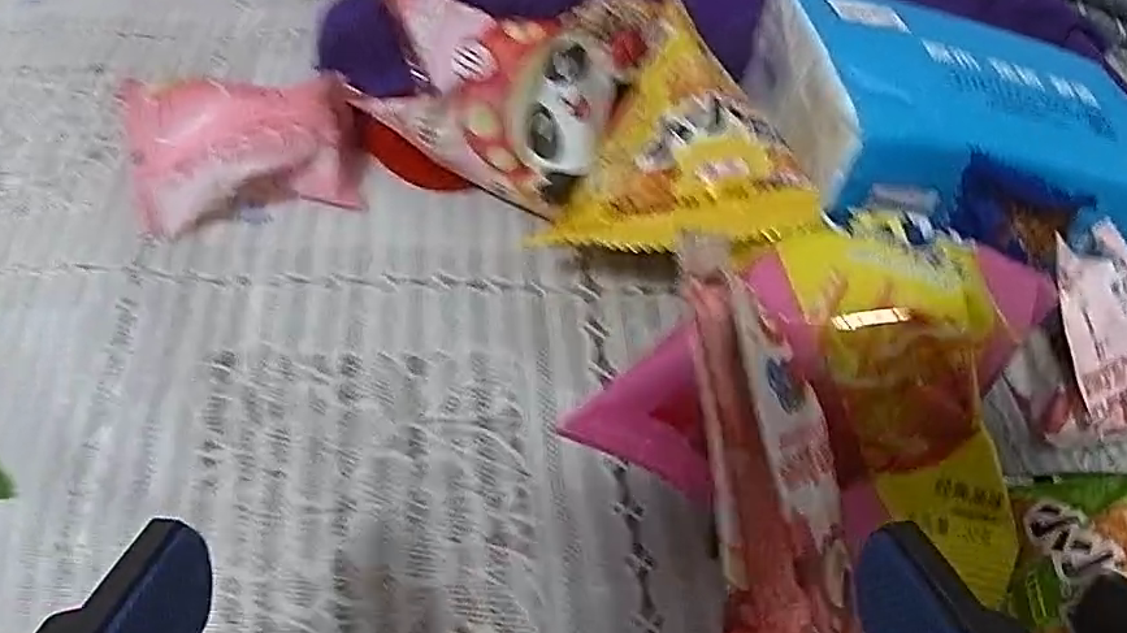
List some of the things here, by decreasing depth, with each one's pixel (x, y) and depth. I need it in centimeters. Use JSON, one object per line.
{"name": "pink snack package", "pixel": [199, 150], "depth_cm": 20.8}
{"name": "pink snack package", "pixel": [647, 417], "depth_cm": 15.9}
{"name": "yellow snack bag", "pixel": [904, 316], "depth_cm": 14.4}

